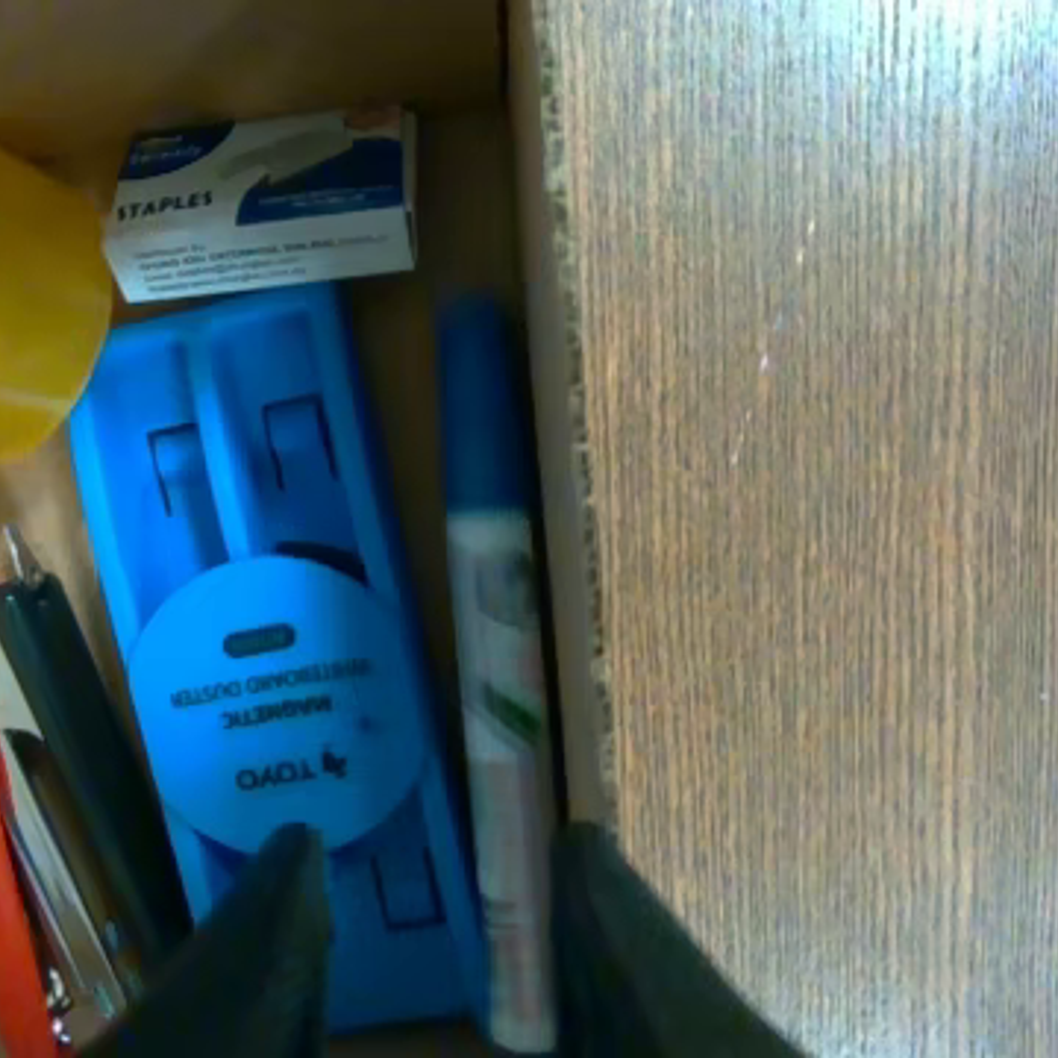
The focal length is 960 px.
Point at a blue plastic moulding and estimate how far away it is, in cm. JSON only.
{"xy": [227, 456], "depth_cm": 16.8}
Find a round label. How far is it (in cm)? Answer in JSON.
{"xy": [274, 674], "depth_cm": 16.7}
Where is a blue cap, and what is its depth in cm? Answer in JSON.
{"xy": [489, 395], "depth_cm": 15.9}
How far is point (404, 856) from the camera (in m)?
0.175
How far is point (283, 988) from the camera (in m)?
0.071
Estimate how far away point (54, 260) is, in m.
0.163
